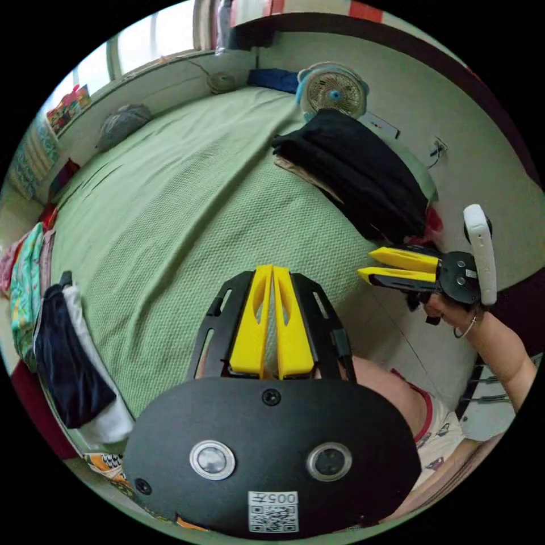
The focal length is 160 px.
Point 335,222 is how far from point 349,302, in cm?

about 16.6 centimeters

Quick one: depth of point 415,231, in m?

about 0.219 meters

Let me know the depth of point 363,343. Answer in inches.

about 29.2 inches

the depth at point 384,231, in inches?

about 10.6 inches

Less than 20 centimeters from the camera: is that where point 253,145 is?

no

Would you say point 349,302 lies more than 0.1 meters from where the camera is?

yes

